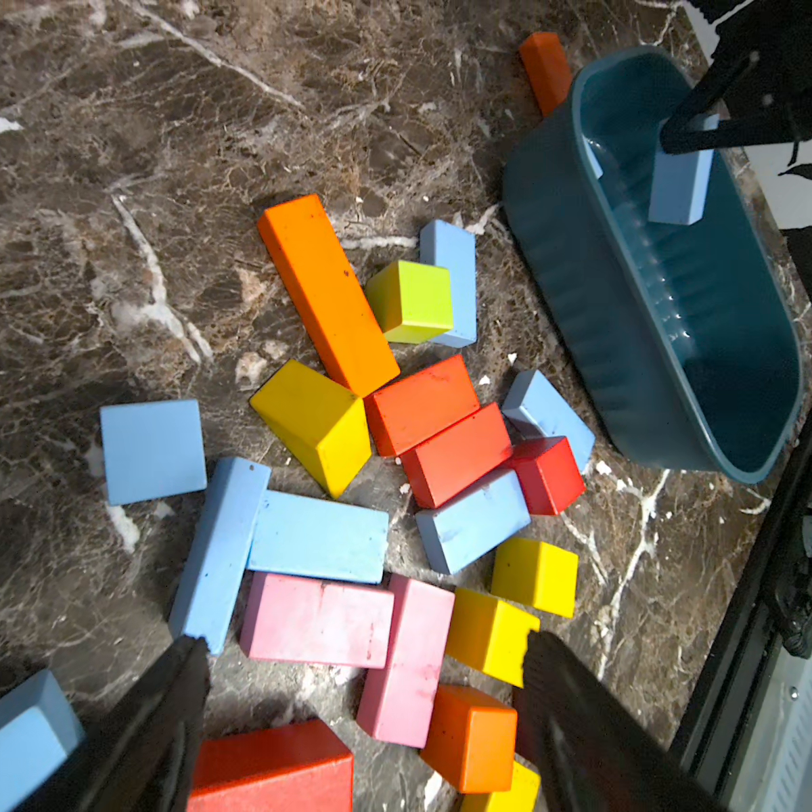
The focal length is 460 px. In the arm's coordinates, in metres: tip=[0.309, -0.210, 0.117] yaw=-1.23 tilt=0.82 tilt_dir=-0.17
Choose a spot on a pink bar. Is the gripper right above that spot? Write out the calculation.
Pink bar: at (309, 621)
Going straight down, the gripper lands at: (243, 584)
Offset right in the image ≈ 0.024 m
Offset up in the image ≈ -0.014 m
Image right, in the arm's axes = (cos(yaw), sin(yaw)) = (cos(-1.23), sin(-1.23)) = (0.334, -0.942)
Image up, in the arm's axes = (-sin(yaw), cos(yaw)) = (0.942, 0.334)
Move = offset right × image right + offset up × image up = 0.024 × (0.334, -0.942) + (-0.014) × (0.942, 0.334) = (-0.005, -0.027) m
Goal = tip + move = (0.309, -0.210) + (-0.005, -0.027) = (0.304, -0.237) m
Length of the move = √((-0.005)² + (-0.027)²) = 0.027 m
Lined up (within 0.02 m)? 0.027 ≥ 0.02, so no
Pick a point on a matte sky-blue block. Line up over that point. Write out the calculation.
Matte sky-blue block: at (313, 536)
Going straight down, the gripper lands at: (243, 584)
Offset right in the image ≈ 0.024 m
Offset up in the image ≈ 0.017 m
Image right, in the arm's axes = (cos(yaw), sin(yaw)) = (cos(-1.23), sin(-1.23)) = (0.334, -0.942)
Image up, in the arm's axes = (-sin(yaw), cos(yaw)) = (0.942, 0.334)
Move = offset right × image right + offset up × image up = 0.024 × (0.334, -0.942) + 0.017 × (0.942, 0.334) = (0.024, -0.017) m
Goal = tip + move = (0.309, -0.210) + (0.024, -0.017) = (0.333, -0.227) m
Length of the move = √(0.024² + (-0.017)²) = 0.029 m
Already lined up (within 0.02 m)? 0.029 ≥ 0.02, so no
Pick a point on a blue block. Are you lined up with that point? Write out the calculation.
Blue block: at (155, 466)
Going straight down, the gripper lands at: (243, 584)
Offset right in the image ≈ -0.038 m
Offset up in the image ≈ 0.040 m
Image right, in the arm's axes = (cos(yaw), sin(yaw)) = (cos(-1.23), sin(-1.23)) = (0.334, -0.942)
Image up, in the arm's axes = (-sin(yaw), cos(yaw)) = (0.942, 0.334)
Move = offset right × image right + offset up × image up = -0.038 × (0.334, -0.942) + 0.040 × (0.942, 0.334) = (0.025, 0.049) m
Goal = tip + move = (0.309, -0.210) + (0.025, 0.049) = (0.334, -0.161) m
Length of the move = √(0.025² + 0.049²) = 0.055 m
Lined up (within 0.02 m)? 0.055 ≥ 0.02, so no
